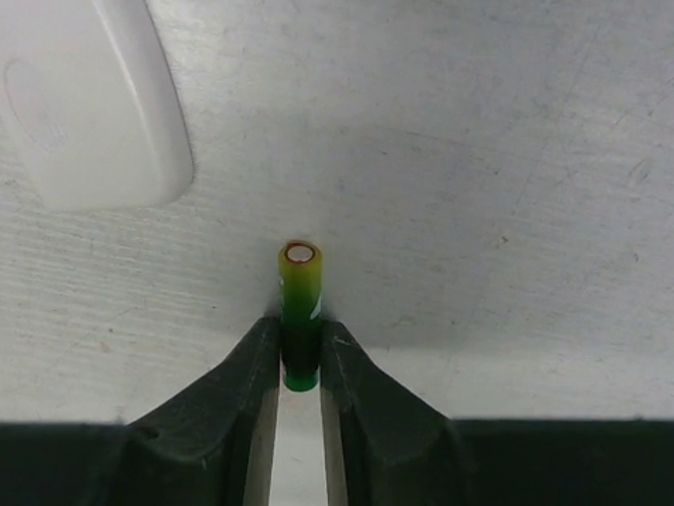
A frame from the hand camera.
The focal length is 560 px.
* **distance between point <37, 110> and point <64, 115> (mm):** 5
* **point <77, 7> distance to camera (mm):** 98
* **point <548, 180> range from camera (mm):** 122
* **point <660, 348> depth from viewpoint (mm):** 152
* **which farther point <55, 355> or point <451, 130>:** point <55, 355>
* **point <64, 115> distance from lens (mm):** 110
